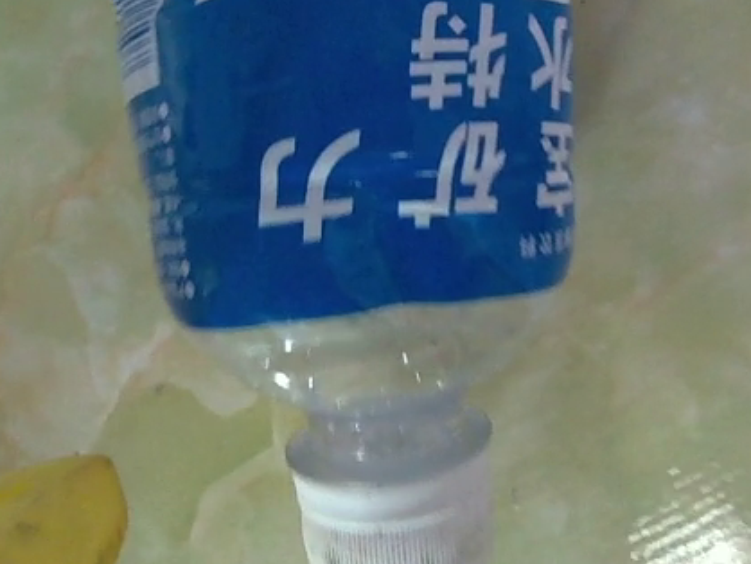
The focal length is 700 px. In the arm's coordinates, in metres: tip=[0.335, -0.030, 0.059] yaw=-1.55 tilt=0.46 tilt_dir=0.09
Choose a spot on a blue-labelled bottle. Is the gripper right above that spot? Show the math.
Blue-labelled bottle: pixel (353, 81)
Spot straight below the gripper: (470, 466)
Offset right in the image ≈ -0.011 m
Offset up in the image ≈ 0.050 m
Image right, in the arm's axes = (cos(yaw), sin(yaw)) = (cos(-1.55), sin(-1.55)) = (0.021, -1.000)
Image up, in the arm's axes = (-sin(yaw), cos(yaw)) = (1.000, 0.021)
Move = offset right × image right + offset up × image up = -0.011 × (0.021, -1.000) + 0.050 × (1.000, 0.021) = (0.050, 0.012) m
Goal = tip + move = (0.335, -0.030) + (0.050, 0.012) = (0.385, -0.018) m
Distance to move = √(0.050² + 0.012²) = 0.051 m
Lined up (within 0.02 m)? 0.051 ≥ 0.02, so no
